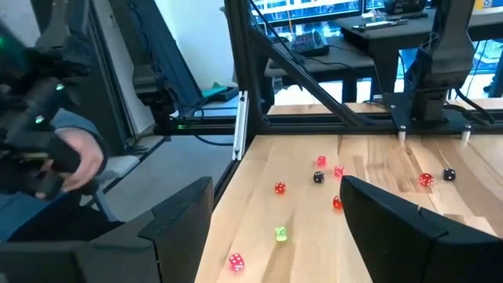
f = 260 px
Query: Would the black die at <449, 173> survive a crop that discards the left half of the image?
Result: yes
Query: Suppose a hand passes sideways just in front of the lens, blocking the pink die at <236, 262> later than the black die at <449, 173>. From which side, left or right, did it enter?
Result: right
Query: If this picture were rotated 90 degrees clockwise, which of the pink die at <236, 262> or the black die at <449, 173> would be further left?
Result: the pink die
